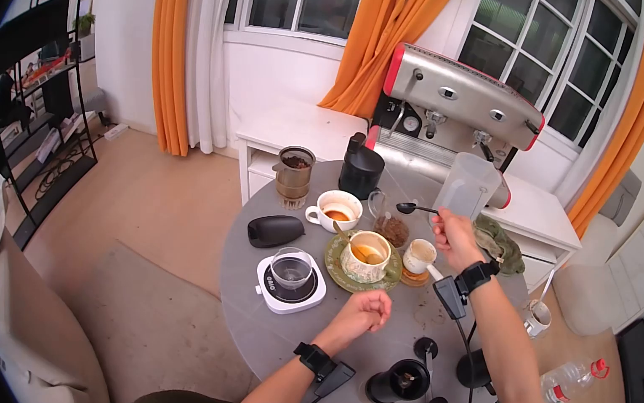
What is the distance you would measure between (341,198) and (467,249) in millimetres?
341

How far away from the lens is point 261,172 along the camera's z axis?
1211 millimetres

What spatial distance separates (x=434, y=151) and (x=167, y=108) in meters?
1.578

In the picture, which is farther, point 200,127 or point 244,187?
point 200,127

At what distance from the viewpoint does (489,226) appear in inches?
25.85

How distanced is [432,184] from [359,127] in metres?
0.546

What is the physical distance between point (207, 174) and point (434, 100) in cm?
151.3

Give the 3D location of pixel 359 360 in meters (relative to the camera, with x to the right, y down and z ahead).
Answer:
(0.058, 0.284, 0.399)

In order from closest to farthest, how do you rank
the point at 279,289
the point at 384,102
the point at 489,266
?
the point at 489,266, the point at 279,289, the point at 384,102

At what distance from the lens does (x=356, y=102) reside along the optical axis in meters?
1.299

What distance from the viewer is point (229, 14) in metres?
1.229

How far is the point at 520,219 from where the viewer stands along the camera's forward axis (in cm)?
97.2

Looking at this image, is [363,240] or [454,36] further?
[454,36]

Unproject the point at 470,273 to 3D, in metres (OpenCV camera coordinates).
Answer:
(0.211, 0.106, 0.319)

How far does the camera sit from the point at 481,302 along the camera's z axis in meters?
0.296

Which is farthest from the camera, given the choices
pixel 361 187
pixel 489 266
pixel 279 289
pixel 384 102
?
pixel 384 102

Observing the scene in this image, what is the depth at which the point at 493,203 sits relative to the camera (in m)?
0.925

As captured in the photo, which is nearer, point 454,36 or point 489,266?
point 489,266

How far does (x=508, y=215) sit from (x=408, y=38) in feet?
3.165

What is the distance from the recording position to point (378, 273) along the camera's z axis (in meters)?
0.479

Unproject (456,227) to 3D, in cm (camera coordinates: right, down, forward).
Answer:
(21.2, 4.2, 37.1)

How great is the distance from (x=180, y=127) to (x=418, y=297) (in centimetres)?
167.0

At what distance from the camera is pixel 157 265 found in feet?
3.625
